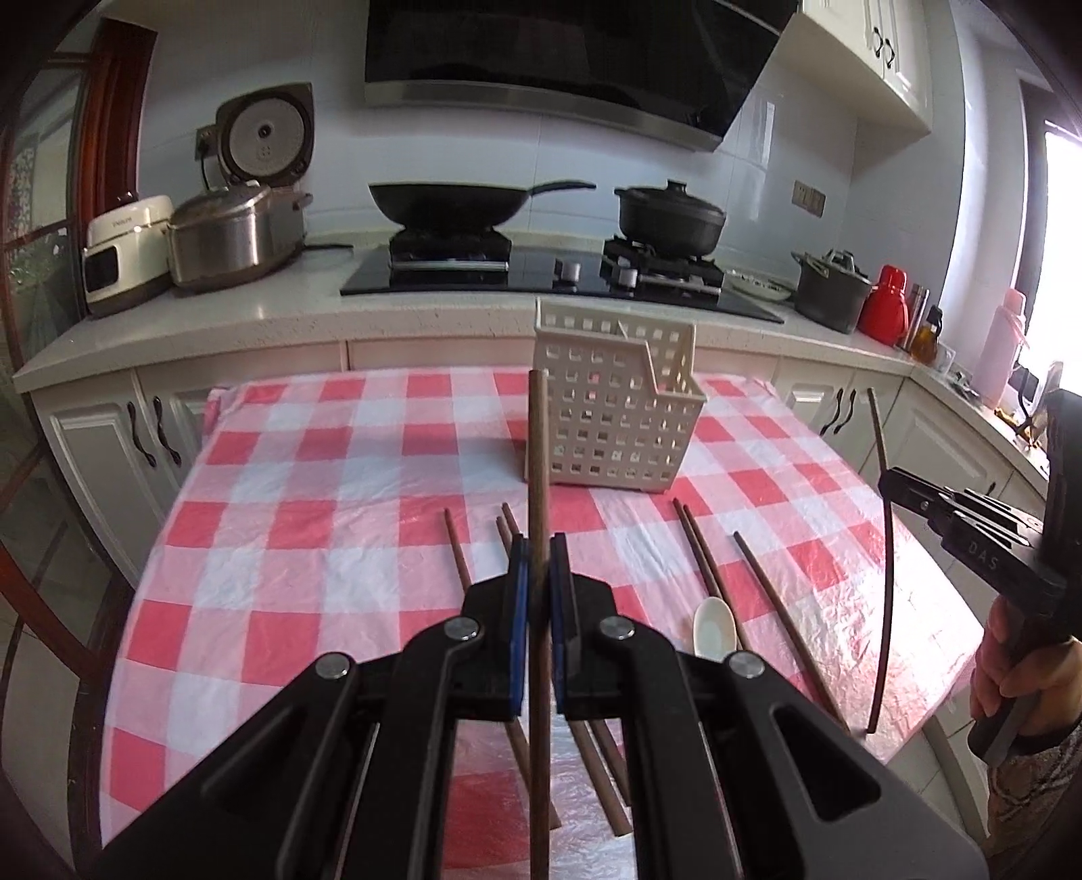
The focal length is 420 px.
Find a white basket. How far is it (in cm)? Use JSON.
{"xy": [625, 399], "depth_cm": 32.6}
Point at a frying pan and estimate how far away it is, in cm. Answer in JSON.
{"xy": [460, 209], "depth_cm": 61.0}
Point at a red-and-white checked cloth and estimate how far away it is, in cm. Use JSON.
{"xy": [302, 542], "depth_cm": 28.6}
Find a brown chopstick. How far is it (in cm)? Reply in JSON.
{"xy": [516, 738], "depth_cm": 19.4}
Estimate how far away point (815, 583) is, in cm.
30.3
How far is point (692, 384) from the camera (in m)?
0.354
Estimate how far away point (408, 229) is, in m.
0.649
